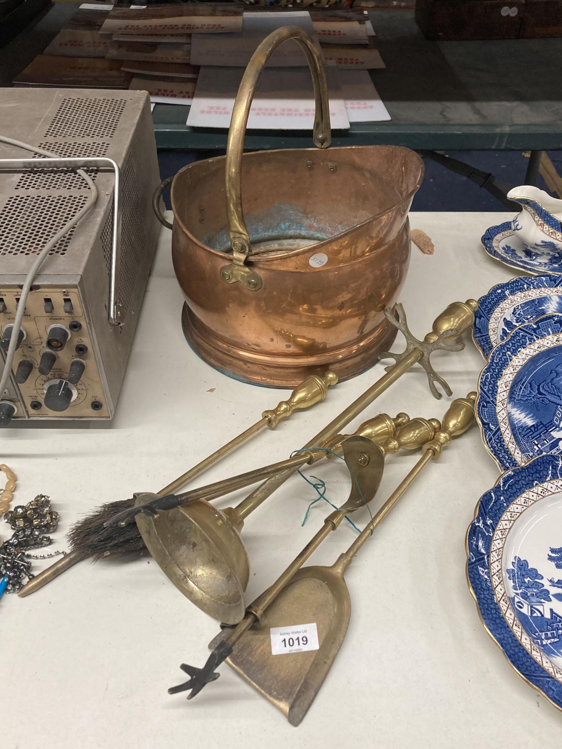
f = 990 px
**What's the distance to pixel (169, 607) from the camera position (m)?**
That's 1.062 m.

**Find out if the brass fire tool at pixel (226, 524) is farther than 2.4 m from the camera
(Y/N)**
N

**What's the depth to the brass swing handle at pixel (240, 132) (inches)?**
The camera is 43.0 in from the brass swing handle at pixel (240, 132).

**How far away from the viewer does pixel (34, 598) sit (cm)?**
106.6 cm.

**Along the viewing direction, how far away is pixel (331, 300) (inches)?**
I'd estimate 47.3 in.

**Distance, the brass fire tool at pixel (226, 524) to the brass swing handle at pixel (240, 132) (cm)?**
About 42.9 cm.

